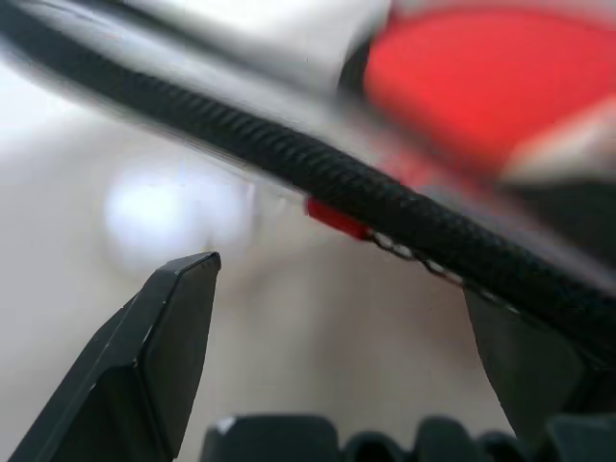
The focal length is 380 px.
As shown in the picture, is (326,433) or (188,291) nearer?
(326,433)

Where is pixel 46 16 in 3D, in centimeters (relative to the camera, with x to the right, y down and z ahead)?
(-5.0, -4.1, 7.1)

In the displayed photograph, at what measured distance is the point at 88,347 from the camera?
6.2 cm

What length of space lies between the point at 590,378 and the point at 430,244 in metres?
0.033

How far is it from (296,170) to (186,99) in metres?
0.023

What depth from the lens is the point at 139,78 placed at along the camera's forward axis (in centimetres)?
6.5

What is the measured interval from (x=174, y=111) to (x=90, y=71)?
0.018 metres

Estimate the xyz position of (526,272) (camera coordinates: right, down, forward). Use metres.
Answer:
(0.039, 0.007, 0.067)

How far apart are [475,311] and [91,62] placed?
0.100 m

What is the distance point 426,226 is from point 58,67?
73 mm

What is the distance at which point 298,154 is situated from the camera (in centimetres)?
6.6

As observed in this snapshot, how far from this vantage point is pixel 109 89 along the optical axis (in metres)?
0.066

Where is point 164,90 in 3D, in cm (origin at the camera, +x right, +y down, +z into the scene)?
(-2.5, -2.5, 6.5)

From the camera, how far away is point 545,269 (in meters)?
0.068

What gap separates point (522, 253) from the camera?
0.068 metres

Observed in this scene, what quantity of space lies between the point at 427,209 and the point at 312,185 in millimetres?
21

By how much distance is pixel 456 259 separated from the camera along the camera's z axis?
0.220 feet

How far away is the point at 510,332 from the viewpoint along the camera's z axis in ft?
0.263

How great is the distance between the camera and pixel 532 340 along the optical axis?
0.240ft

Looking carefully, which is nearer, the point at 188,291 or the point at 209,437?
the point at 209,437
